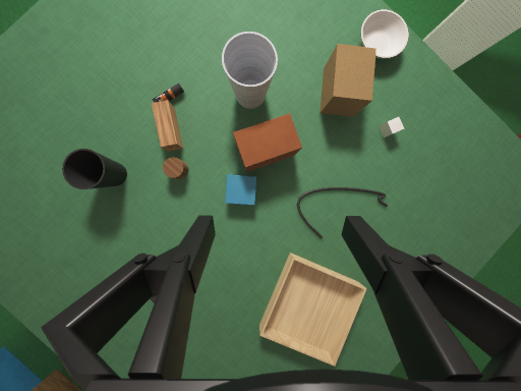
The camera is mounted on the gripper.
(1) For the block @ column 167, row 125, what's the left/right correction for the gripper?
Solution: 19.6cm left.
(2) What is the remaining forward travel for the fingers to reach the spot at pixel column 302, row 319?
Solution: About 15.3cm.
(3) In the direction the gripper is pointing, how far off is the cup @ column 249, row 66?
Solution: About 36.7cm.
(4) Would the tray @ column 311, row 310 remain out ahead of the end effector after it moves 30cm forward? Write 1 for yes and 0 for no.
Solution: 0
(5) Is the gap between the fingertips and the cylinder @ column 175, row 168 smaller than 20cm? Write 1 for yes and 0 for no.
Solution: 0
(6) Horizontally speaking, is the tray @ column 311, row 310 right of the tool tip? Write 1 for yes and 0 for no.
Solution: 1
